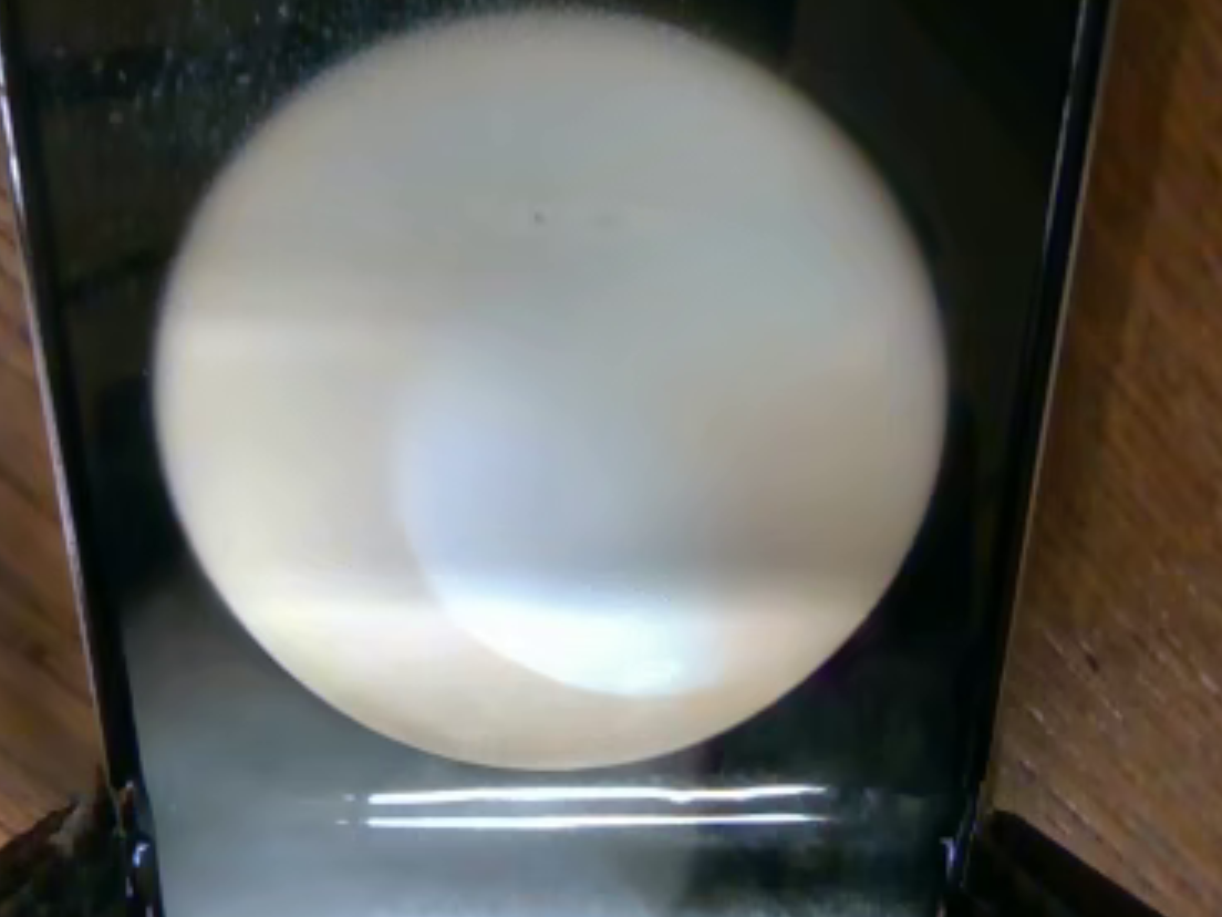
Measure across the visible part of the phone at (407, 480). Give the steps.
Actual size ~ 7.8 cm
Edge pixels: (61, 480), (1031, 480)
Size in the image = 1031 - 61 = 970 px
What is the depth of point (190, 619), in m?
0.09
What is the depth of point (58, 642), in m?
0.09
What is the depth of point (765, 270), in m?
0.08
